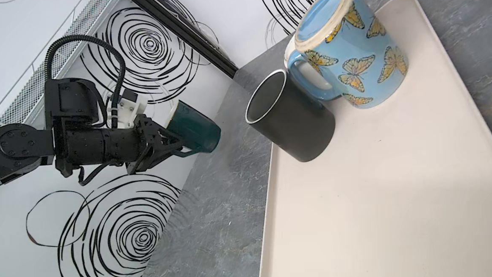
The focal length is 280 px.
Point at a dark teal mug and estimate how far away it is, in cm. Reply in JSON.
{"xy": [196, 132], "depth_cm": 58.3}
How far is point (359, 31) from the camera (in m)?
0.292
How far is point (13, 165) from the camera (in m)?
0.377
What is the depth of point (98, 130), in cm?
45.8
